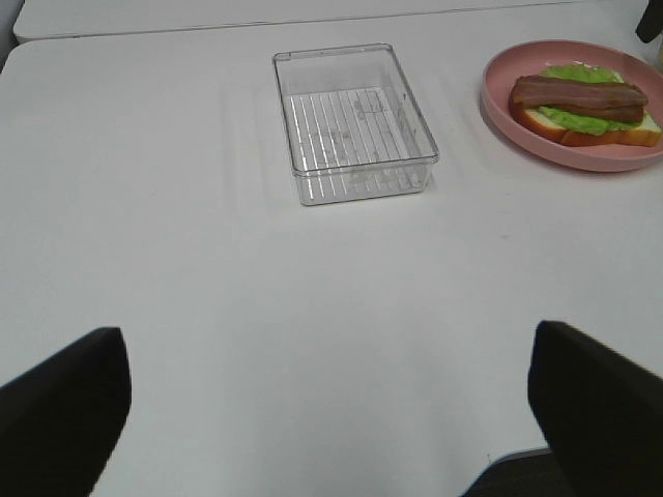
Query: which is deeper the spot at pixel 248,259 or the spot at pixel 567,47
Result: The spot at pixel 567,47.
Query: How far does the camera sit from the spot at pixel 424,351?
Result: 384 mm.
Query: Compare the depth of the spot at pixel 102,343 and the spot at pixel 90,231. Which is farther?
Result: The spot at pixel 90,231.
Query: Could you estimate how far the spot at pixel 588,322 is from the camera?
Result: 402 mm.
